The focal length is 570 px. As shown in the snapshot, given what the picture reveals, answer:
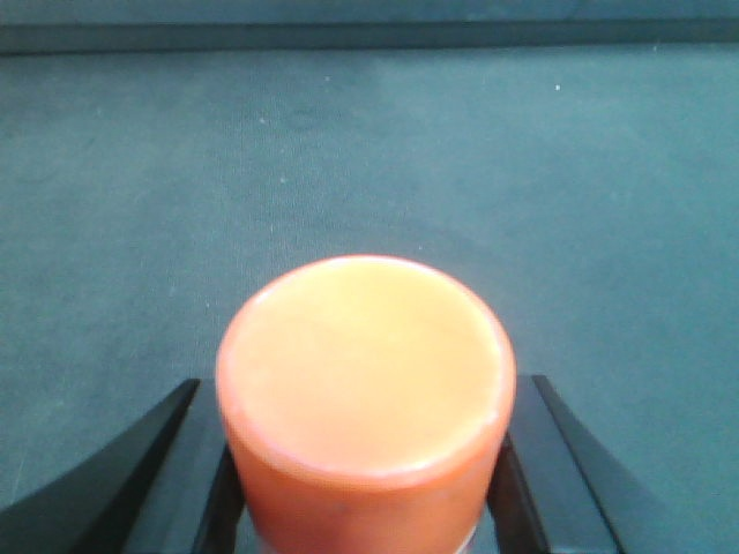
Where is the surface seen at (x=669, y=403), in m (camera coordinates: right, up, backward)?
(0.246, -0.119, -0.463)

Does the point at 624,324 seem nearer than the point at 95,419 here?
No

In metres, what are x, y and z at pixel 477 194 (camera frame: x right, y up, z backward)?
(0.129, 0.066, -0.632)

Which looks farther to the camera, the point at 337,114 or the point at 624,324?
the point at 337,114

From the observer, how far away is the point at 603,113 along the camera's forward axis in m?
0.751

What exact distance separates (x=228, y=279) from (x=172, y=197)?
0.443ft

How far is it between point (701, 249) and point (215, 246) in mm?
486

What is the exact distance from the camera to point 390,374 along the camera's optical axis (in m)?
0.088

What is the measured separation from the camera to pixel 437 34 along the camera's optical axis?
2.726 ft

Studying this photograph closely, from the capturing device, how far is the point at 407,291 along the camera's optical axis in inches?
4.03

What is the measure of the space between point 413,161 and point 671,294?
29.9cm

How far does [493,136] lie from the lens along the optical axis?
0.709 meters

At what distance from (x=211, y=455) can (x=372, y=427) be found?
0.093 ft

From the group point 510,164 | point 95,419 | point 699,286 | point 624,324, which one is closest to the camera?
point 95,419

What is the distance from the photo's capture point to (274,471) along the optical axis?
7.9 centimetres

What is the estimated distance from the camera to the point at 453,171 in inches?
25.93

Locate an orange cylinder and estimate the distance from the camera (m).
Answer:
(367, 346), 0.093 m

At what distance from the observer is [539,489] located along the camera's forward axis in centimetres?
8.2
